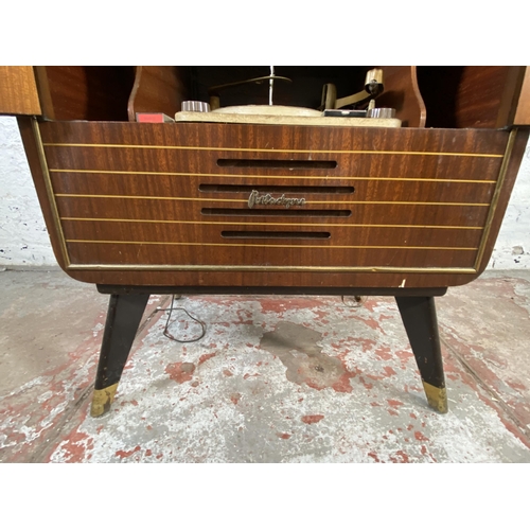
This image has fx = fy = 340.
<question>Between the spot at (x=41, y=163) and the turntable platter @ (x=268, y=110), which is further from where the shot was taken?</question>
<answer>the turntable platter @ (x=268, y=110)</answer>
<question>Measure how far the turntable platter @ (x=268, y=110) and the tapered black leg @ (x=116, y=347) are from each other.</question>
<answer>553 mm</answer>
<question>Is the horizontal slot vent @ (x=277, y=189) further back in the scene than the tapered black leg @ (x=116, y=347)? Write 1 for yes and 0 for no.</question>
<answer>0</answer>
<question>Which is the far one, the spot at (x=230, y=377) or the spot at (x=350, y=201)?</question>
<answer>the spot at (x=230, y=377)</answer>
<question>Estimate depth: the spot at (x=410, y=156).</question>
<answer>554 mm</answer>
